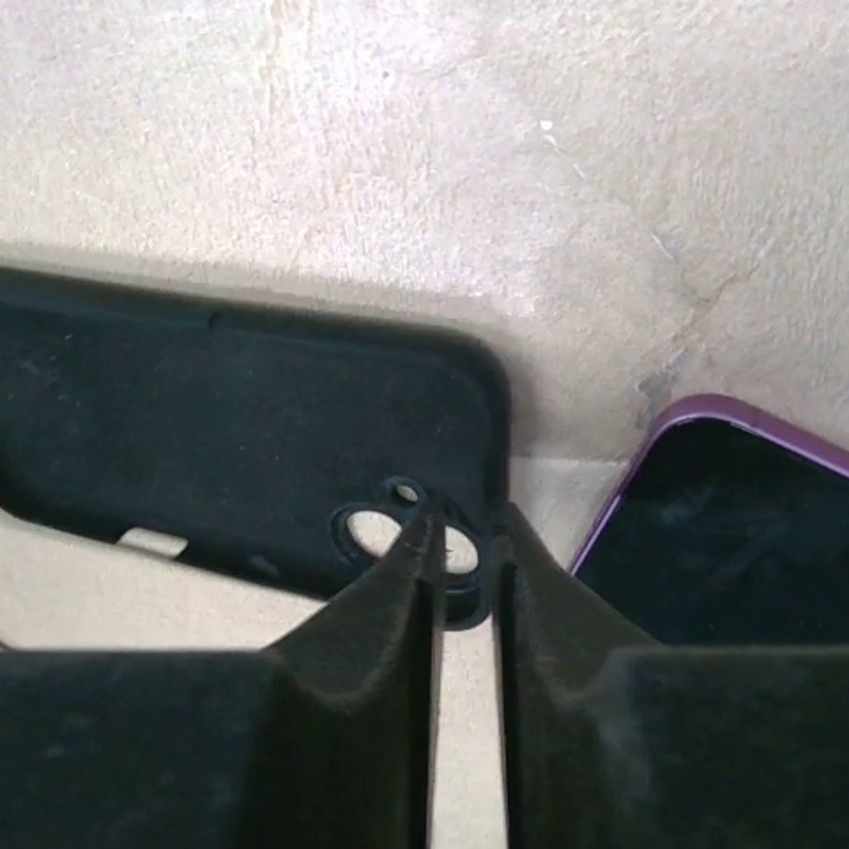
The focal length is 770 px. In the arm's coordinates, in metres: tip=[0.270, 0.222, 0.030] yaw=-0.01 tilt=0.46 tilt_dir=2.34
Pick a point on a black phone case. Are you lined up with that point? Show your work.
Black phone case: at (214, 423)
Where the gripper would land: (490, 474)
Gap right in the image ≈ -0.067 m
Gap up in the image ≈ 0.000 m
Image right, in the arm's axes = (cos(yaw), sin(yaw)) = (cos(-0.01), sin(-0.01)) = (1.000, -0.010)
Image up, in the arm's axes = (-sin(yaw), cos(yaw)) = (0.010, 1.000)
Move = gap right * image right + gap up * image up = -0.067 * (1.000, -0.010) + 0.000 * (0.010, 1.000) = (-0.067, 0.001) m
Target = tip + move = (0.270, 0.222) + (-0.067, 0.001) = (0.203, 0.223) m
Length of the move = sqrt((-0.067)^2 + 0.001^2) = 0.067 m
Lined up (within 0.02 m)? 0.067 >= 0.02, so no
